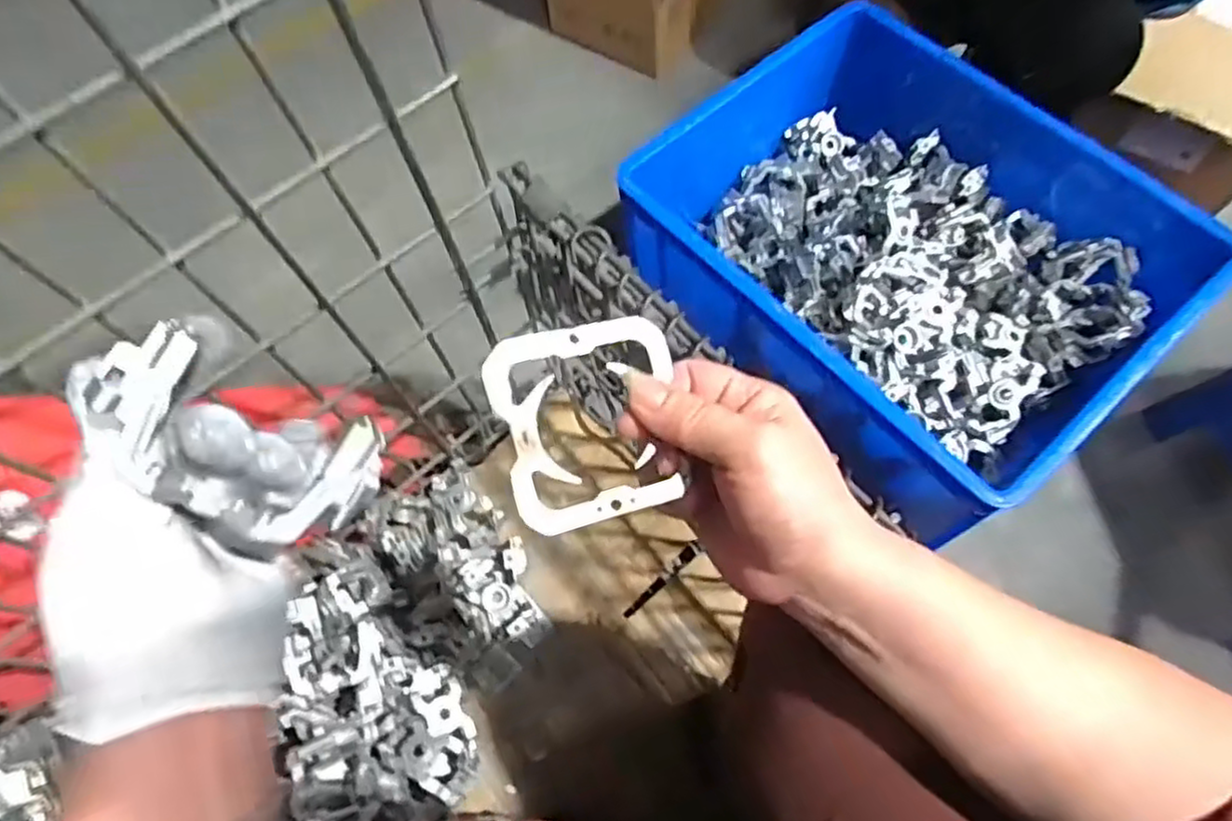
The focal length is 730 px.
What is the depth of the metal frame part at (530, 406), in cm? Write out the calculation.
Edges: (563, 328), (614, 519)
Actual span ~ 7.8 cm
Span in the image = sqrt((614 - 563)**2 + (519 - 328)**2) = 198 px
Distance = focal length * actual span / span in the image = 730 * 7.8 / 198 = 28.8 cm
